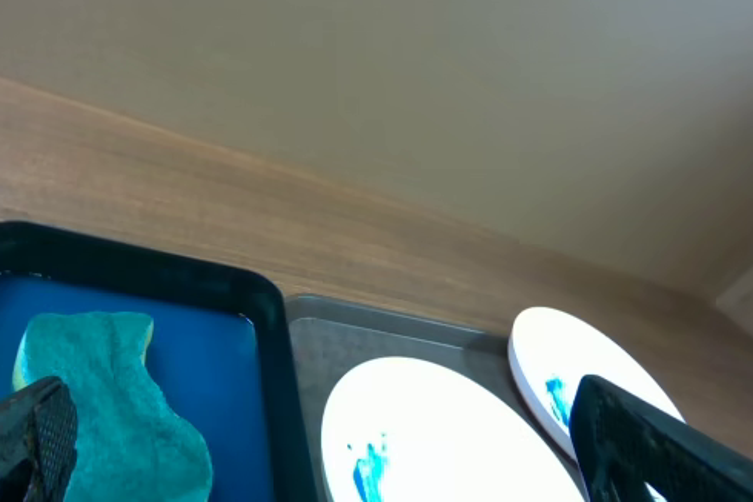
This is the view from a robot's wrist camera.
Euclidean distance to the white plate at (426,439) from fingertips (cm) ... 27.6
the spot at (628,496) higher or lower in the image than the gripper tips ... lower
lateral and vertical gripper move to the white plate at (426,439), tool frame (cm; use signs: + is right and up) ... 7.1, -20.7
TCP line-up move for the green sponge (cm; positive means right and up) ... -7.9, -11.6
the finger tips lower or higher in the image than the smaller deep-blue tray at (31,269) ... lower
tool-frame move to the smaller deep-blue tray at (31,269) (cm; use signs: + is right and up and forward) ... -18.1, -8.7, 19.4
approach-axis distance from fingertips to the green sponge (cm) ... 8.1
